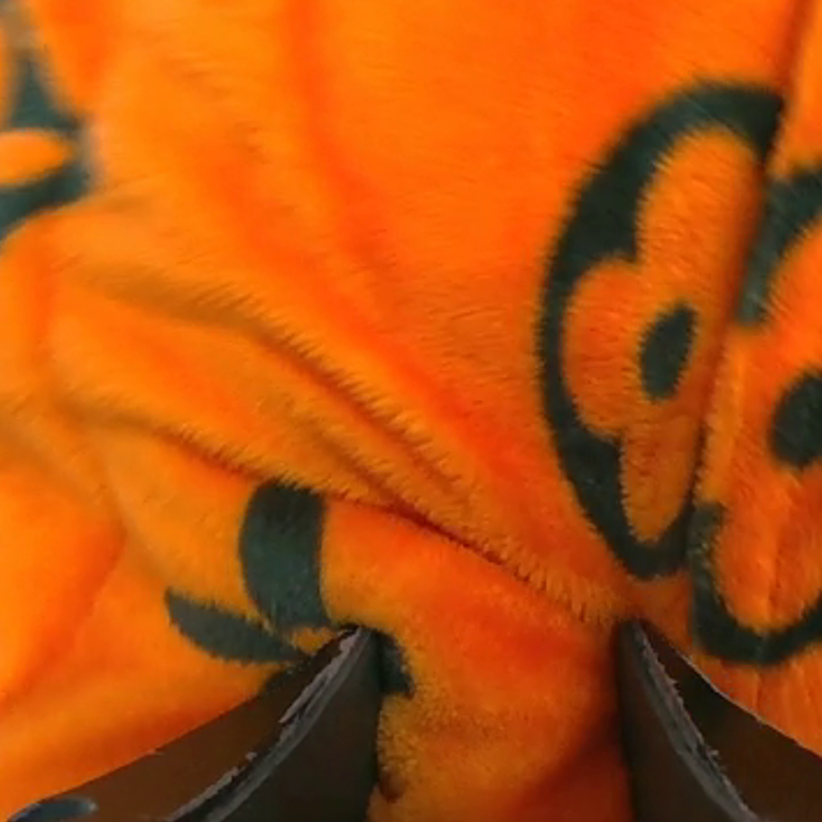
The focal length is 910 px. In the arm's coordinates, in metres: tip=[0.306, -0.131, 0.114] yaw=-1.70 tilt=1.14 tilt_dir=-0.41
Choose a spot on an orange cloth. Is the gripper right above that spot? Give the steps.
Orange cloth: pixel (498, 318)
Where the gripper would land: (508, 640)
Gap right in the picture ~ -0.009 m
Gap up in the picture ~ 0.049 m
Picture right, in the arm's axes = (cos(yaw), sin(yaw)) = (cos(-1.70), sin(-1.70)) = (-0.129, -0.992)
Picture up, in the arm's axes = (-sin(yaw), cos(yaw)) = (0.992, -0.129)
Move = gap right * picture right + gap up * picture up = -0.009 * (-0.129, -0.992) + 0.049 * (0.992, -0.129) = (0.050, 0.003) m
Target = tip + move = (0.306, -0.131) + (0.050, 0.003) = (0.356, -0.128) m
Distance to move = sqrt(0.050**2 + 0.003**2) = 0.050 m
Lined up (within 0.02 m)? 0.050 >= 0.02, so no
